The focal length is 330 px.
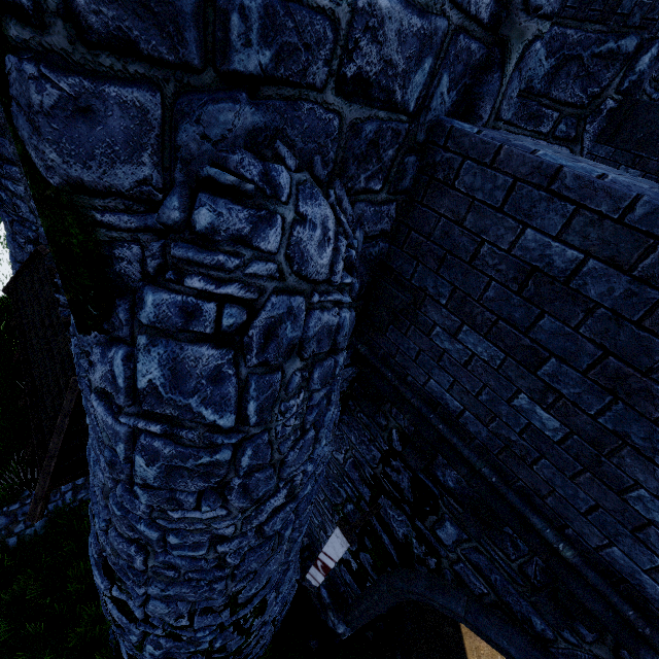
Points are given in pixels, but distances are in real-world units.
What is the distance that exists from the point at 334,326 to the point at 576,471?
226cm

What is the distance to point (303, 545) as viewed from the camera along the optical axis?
8.62 metres

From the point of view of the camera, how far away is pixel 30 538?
28.0 feet

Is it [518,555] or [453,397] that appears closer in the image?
[453,397]

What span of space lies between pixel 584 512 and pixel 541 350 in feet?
4.49

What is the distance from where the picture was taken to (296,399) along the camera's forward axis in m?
2.75

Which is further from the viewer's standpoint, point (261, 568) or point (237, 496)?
point (261, 568)

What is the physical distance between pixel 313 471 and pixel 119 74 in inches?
156

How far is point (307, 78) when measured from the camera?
1952mm

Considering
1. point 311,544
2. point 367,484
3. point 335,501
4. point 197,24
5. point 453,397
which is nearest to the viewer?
point 197,24

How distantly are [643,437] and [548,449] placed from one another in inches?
25.9

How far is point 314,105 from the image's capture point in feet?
6.82

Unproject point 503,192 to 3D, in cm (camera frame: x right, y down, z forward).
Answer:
(133, -106, 253)

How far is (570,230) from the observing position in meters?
2.26

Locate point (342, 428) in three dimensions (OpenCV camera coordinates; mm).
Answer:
(237, 1829, 6066)

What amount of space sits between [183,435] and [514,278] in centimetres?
276

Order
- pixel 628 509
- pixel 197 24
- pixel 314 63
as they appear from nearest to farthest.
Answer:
pixel 197 24, pixel 314 63, pixel 628 509

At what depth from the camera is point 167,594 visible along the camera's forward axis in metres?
3.86

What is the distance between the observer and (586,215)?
218 centimetres

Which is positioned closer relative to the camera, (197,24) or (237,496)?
(197,24)

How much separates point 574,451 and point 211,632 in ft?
16.8

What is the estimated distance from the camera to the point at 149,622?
4.45 meters

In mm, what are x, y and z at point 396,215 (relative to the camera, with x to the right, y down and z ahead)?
(671, -1132, 3279)
